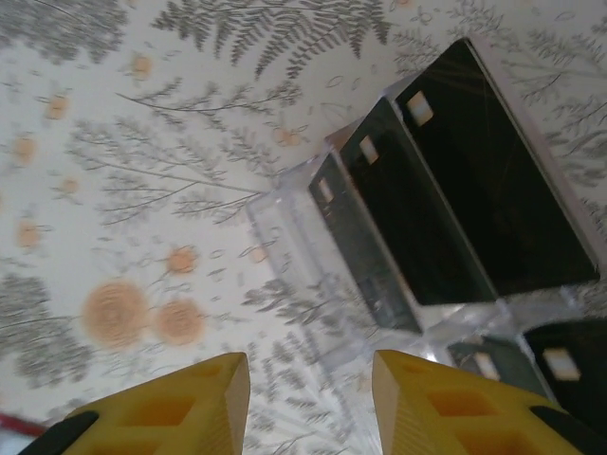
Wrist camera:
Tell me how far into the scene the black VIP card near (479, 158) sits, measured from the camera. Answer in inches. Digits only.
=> 5.0
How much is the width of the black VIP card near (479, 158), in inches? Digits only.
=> 1.3
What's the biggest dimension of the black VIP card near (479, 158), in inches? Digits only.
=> 3.4
